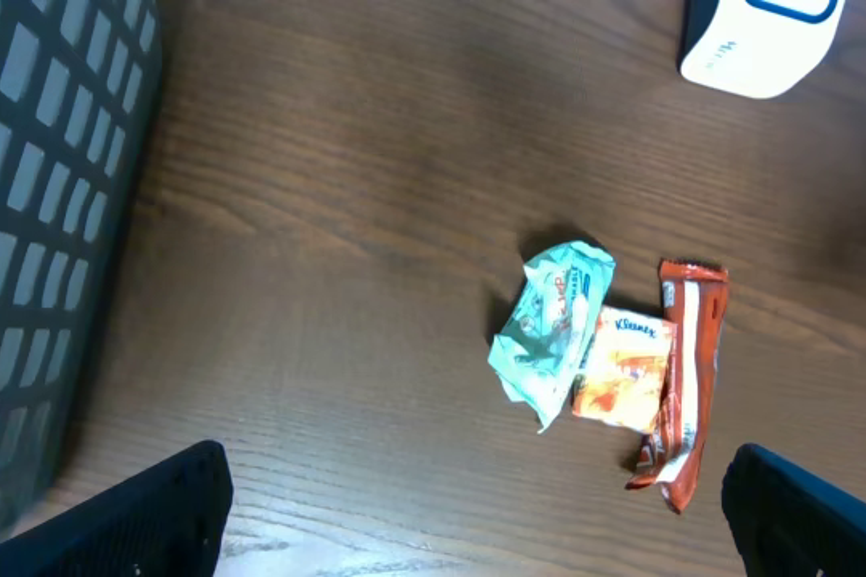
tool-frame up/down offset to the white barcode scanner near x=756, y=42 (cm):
up by 6.9
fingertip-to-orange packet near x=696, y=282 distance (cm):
31.1
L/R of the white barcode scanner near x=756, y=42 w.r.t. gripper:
right
